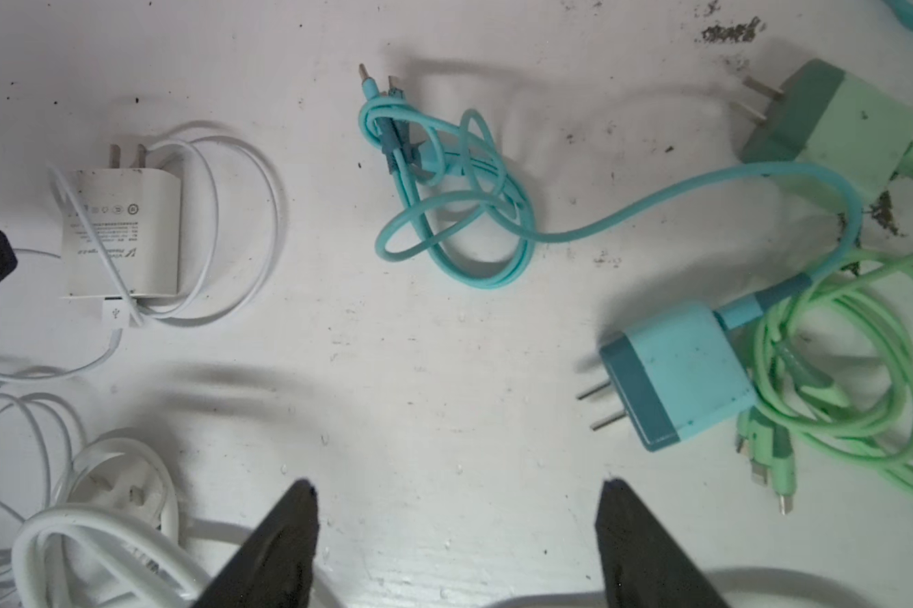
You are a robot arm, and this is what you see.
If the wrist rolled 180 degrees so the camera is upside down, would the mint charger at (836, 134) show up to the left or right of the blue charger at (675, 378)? Left.
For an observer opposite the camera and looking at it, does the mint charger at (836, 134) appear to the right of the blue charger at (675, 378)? No.
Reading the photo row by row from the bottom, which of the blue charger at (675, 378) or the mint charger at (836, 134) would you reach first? The blue charger.
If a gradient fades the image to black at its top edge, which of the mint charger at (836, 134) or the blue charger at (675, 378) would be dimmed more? The mint charger.
